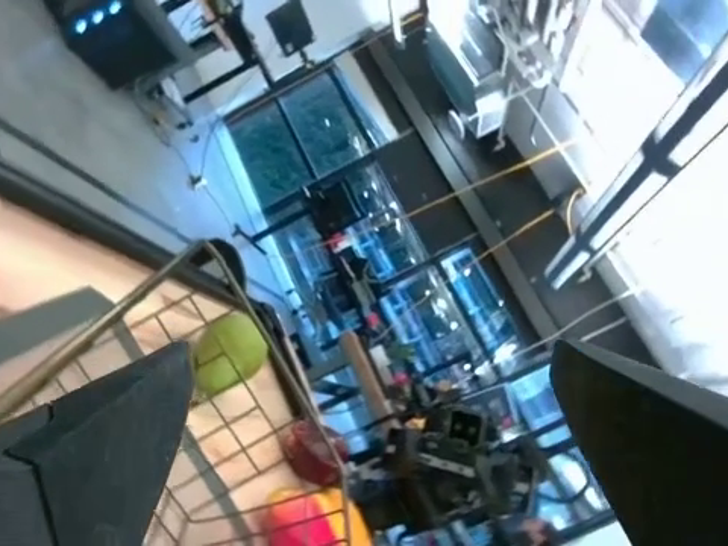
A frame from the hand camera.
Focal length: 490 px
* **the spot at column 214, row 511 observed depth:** 0.403 m
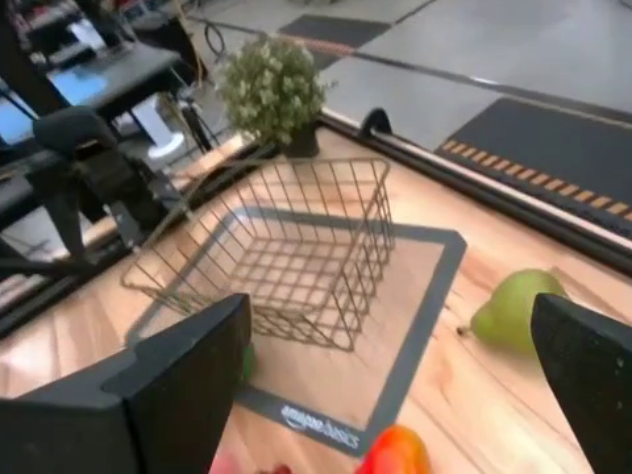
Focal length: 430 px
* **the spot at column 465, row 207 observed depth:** 0.563 m
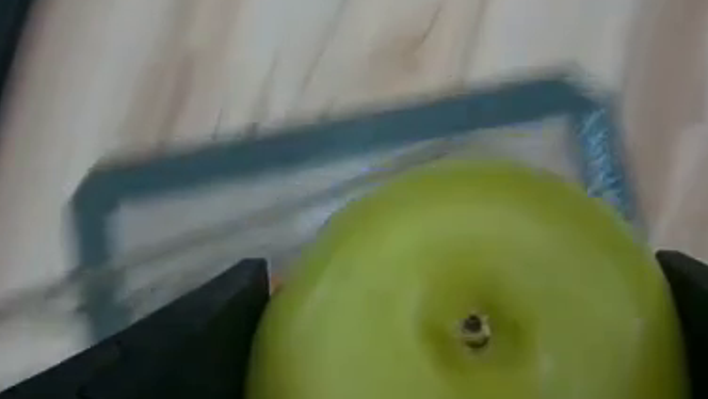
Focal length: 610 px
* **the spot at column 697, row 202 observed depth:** 0.290 m
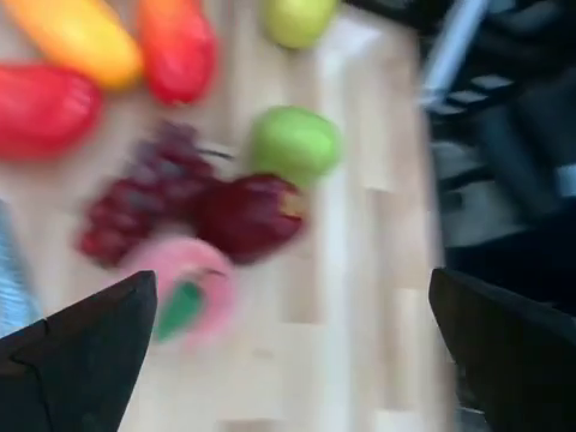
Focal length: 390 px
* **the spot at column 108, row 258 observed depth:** 0.251 m
